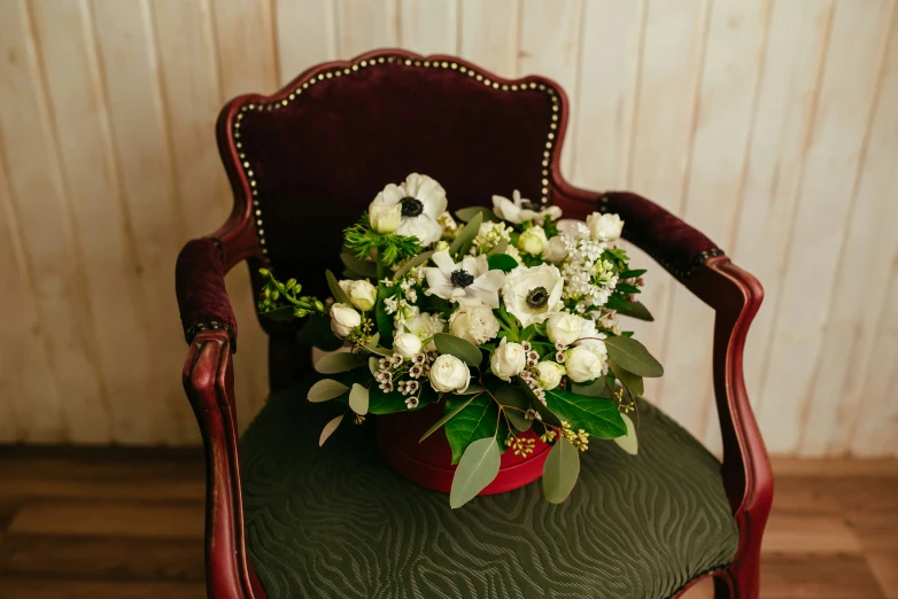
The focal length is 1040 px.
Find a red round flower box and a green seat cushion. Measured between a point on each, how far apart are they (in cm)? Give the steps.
Red round flower box: at (439, 452), depth ≈ 114.2 cm
Green seat cushion: at (485, 537), depth ≈ 111.1 cm
Gap across the image ≈ 9.9 cm
Depth gap = 114.2 − 111.1 = 3.1 cm
Straight-line distance = √(gap across the image² + depth gap²) = √(9.9² + 3.1²) = 10.4 cm
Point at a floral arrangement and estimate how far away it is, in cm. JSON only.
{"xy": [479, 328], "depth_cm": 104.1}
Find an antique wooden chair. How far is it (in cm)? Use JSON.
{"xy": [347, 476], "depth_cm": 120.4}
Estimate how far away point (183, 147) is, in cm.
170.6
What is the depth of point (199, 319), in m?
1.046
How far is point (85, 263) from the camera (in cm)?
179.7
